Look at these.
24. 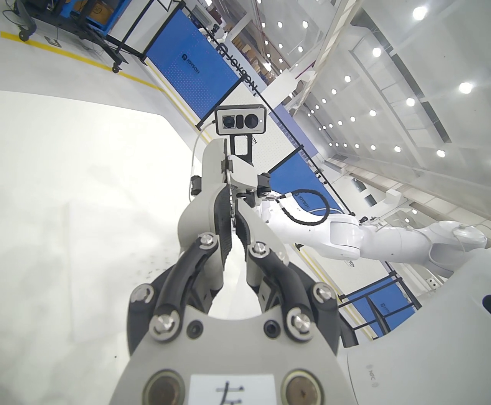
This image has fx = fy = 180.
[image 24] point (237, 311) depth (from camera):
47.1 cm
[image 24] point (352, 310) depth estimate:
357.0 cm
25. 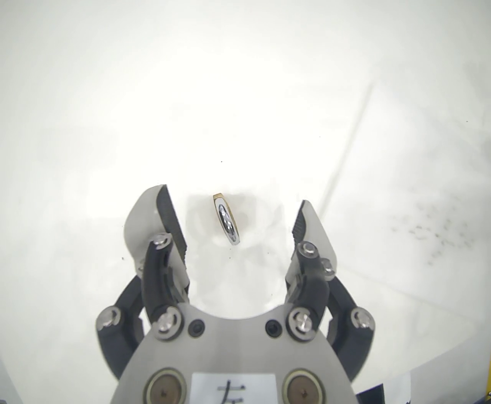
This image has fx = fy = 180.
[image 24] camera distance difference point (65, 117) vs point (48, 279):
14.2 cm
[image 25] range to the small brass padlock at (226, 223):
14.9 cm
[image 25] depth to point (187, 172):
17.7 cm
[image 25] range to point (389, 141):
19.2 cm
